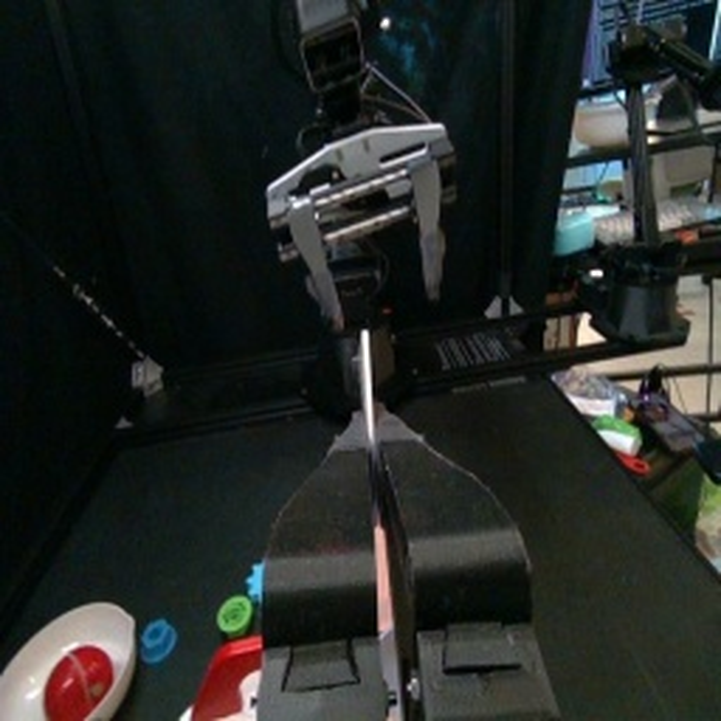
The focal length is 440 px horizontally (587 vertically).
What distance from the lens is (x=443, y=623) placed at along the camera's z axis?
2.82 inches

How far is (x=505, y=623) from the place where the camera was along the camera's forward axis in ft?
0.23

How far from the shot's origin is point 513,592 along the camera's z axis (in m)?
0.07
